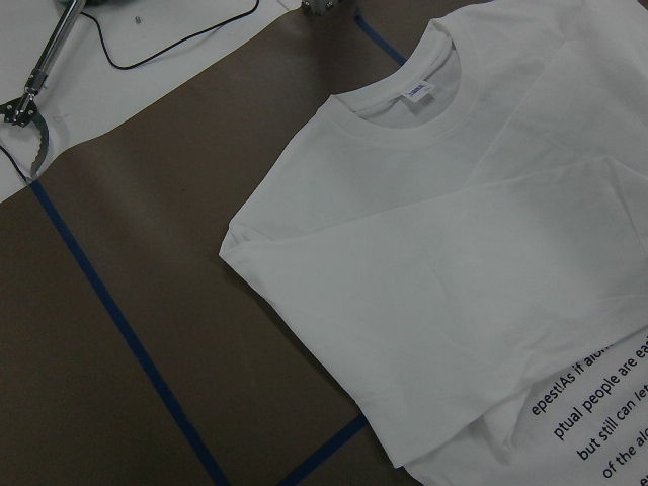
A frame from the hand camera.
depth of the spot at (592,259)
Report lengths in cm. A rough figure will do. Answer: 42 centimetres
For the spot at (13,462) and the spot at (60,217), whose distance to the camera is larger? Answer: the spot at (60,217)
Could you estimate how far the spot at (346,215) is from the camera? Report lengths in cm. A rough figure will do. Answer: 46 centimetres
How far is the spot at (382,259) from where the picture was taken? Report lengths in cm. A rough figure will do. Answer: 44 centimetres
Find which of the spot at (86,103) and the spot at (119,131) lies farther from the camera. Answer: the spot at (86,103)
In the actual world, the spot at (60,217) is how far from the spot at (13,462)? Report lengths in cm. A rough figure will do. Answer: 23 centimetres
